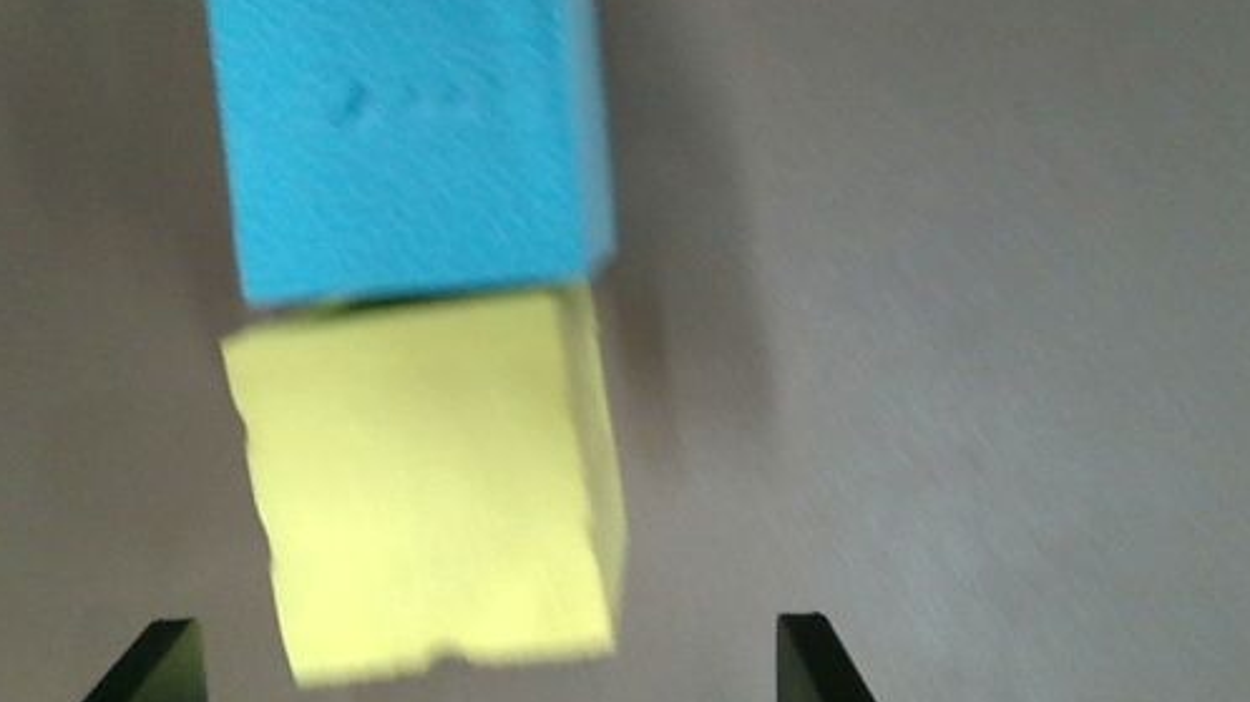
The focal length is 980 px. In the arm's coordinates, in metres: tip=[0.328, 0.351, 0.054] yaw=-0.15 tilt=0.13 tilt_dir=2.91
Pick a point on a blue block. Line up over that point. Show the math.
Blue block: pixel (406, 109)
Going straight down, the gripper lands at: (494, 622)
Gap right in the picture ≈ -0.012 m
Gap up in the picture ≈ 0.086 m
Picture right, in the arm's axes = (cos(yaw), sin(yaw)) = (cos(-0.15), sin(-0.15)) = (0.989, -0.149)
Picture up, in the arm's axes = (-sin(yaw), cos(yaw)) = (0.149, 0.989)
Move = gap right · picture right + gap up · picture up = -0.012 · (0.989, -0.149) + 0.086 · (0.149, 0.989) = (0.001, 0.087) m
Goal = tip + move = (0.328, 0.351) + (0.001, 0.087) = (0.329, 0.438) m
Distance to move = √(0.001² + 0.087²) = 0.087 m
Lined up to begin with (within 0.02 m)? 0.087 ≥ 0.02, so no
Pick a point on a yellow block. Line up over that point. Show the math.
Yellow block: pixel (433, 484)
Going straight down, the gripper lands at: (494, 622)
Gap right in the picture ≈ -0.011 m
Gap up in the picture ≈ 0.024 m
Picture right, in the arm's axes = (cos(yaw), sin(yaw)) = (cos(-0.15), sin(-0.15)) = (0.989, -0.149)
Picture up, in the arm's axes = (-sin(yaw), cos(yaw)) = (0.149, 0.989)
Move = gap right · picture right + gap up · picture up = -0.011 · (0.989, -0.149) + 0.024 · (0.149, 0.989) = (-0.007, 0.025) m
Goal = tip + move = (0.328, 0.351) + (-0.007, 0.025) = (0.321, 0.376) m
Distance to move = √((-0.007)² + 0.025²) = 0.026 m
Lined up to begin with (within 0.02 m)? 0.026 ≥ 0.02, so no
